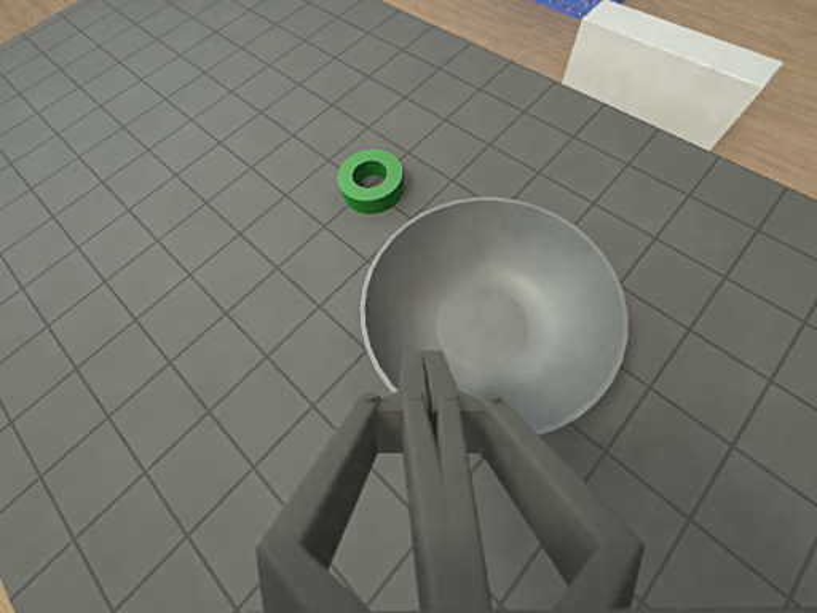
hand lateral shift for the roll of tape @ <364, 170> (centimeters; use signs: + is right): -4.4
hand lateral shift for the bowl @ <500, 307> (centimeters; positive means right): 6.7
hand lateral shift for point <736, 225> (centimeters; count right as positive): 26.4
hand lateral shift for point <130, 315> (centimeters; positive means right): -24.3
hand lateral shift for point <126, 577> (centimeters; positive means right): -18.8
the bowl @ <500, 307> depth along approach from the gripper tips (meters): 0.114
